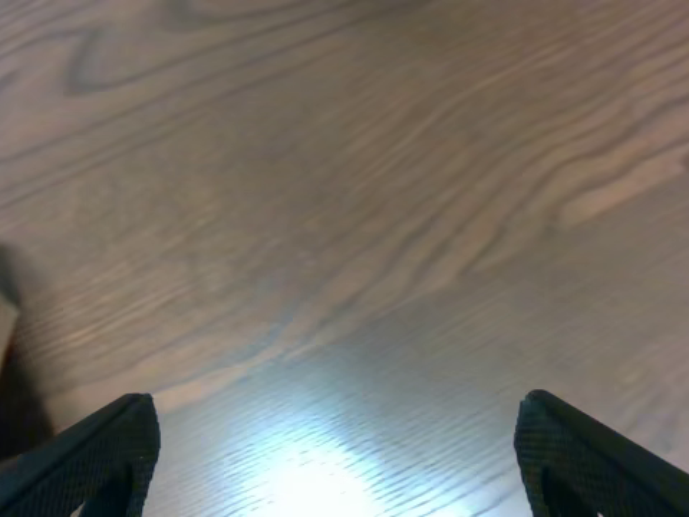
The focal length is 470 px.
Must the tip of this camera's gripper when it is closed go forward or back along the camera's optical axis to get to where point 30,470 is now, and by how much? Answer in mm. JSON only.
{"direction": "back", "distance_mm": 33}

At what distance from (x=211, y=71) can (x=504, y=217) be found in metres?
0.243

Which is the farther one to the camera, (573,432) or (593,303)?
(593,303)

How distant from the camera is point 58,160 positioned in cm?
34.8

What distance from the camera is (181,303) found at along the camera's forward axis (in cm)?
34.8

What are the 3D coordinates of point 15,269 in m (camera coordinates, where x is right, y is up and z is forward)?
(-0.254, -0.008, 0.350)

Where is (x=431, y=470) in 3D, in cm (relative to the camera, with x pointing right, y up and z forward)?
(6.5, -15.8, 34.8)

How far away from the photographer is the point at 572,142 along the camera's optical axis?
1.117 feet

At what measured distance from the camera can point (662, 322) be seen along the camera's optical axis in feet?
1.122

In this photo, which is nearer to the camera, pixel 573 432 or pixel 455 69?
pixel 573 432

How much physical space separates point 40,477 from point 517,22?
382 millimetres

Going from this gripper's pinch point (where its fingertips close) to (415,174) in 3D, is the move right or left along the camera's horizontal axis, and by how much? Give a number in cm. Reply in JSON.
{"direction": "right", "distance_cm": 5.4}

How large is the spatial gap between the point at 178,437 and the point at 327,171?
0.755 ft

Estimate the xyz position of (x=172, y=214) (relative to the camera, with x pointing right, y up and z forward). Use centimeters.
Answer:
(-12.9, 3.3, 34.7)

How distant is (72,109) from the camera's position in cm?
34.7

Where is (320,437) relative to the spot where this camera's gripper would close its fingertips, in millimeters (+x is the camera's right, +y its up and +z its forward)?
(-16, -99, 254)

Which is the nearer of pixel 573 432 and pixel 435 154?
pixel 573 432

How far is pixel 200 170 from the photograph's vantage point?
1.135 ft

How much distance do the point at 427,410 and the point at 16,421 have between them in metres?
0.316

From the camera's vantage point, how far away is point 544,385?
0.345m

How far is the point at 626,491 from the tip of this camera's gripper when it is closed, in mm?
52

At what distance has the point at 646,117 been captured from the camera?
339 millimetres

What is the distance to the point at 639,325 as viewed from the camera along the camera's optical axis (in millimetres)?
342

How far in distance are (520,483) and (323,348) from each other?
17.7cm

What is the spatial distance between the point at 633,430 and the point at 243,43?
0.406 metres
